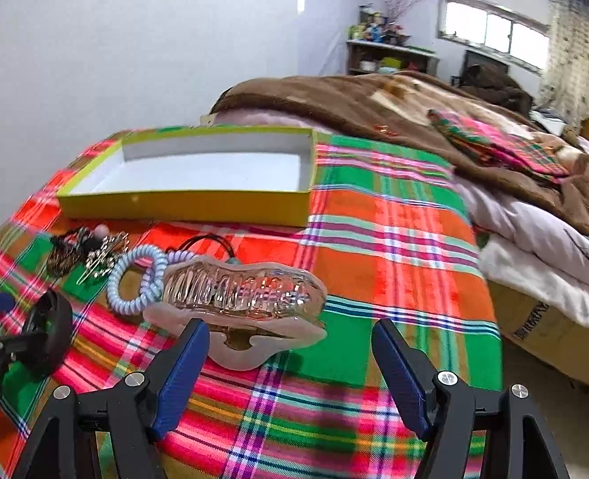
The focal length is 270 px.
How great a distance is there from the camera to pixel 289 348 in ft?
0.437

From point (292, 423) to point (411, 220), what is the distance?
0.193 metres

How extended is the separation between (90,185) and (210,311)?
0.291 meters

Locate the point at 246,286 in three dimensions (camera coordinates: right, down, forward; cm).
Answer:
(-2.1, 2.1, 12.0)

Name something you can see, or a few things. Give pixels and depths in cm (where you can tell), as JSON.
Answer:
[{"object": "shelf", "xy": [389, 59], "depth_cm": 185.9}, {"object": "brown blanket", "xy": [380, 110], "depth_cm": 58.0}, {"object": "folded plaid cloth", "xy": [500, 141]}]

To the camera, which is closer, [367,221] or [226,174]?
[367,221]

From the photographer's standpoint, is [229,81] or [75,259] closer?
[75,259]

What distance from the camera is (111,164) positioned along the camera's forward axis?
311 millimetres

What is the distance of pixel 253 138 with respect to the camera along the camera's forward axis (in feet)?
1.059

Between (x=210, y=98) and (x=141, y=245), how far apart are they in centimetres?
124.3

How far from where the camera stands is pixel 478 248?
0.397 metres

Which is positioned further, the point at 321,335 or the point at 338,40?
the point at 338,40

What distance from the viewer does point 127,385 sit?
6.2cm

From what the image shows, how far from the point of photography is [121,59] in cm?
71.4

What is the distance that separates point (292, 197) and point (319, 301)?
0.103 meters

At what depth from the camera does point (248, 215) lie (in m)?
0.218

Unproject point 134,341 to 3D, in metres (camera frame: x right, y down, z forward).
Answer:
(-0.099, 0.062, 0.140)

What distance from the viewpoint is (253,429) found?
4.26 inches
